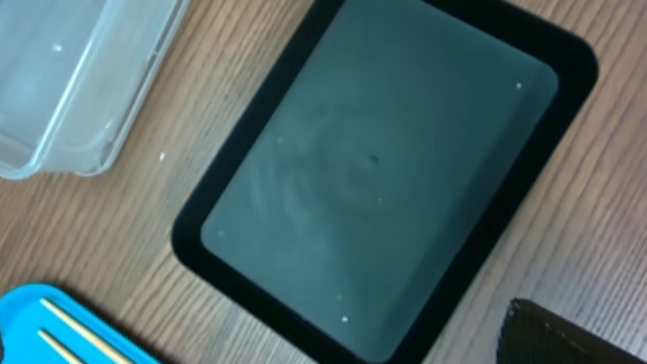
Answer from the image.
fingertip-to-chopstick at (x=62, y=314) distance (millimeters): 369
